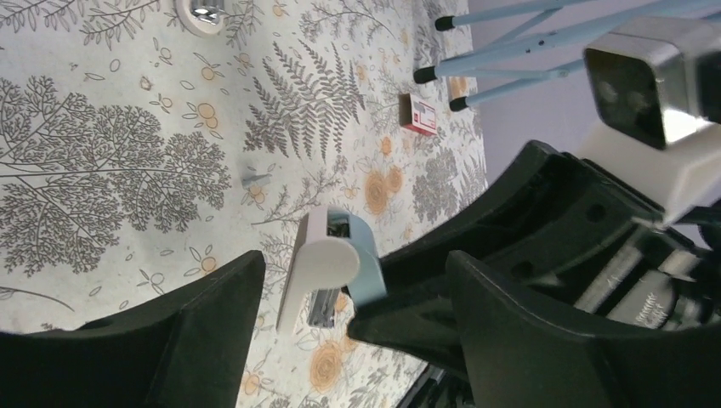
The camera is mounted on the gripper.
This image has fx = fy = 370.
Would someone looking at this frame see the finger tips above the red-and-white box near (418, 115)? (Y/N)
N.
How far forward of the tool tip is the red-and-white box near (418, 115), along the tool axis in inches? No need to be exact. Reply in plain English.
11 inches.
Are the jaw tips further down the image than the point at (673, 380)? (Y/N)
N.
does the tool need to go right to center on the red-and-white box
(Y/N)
Y
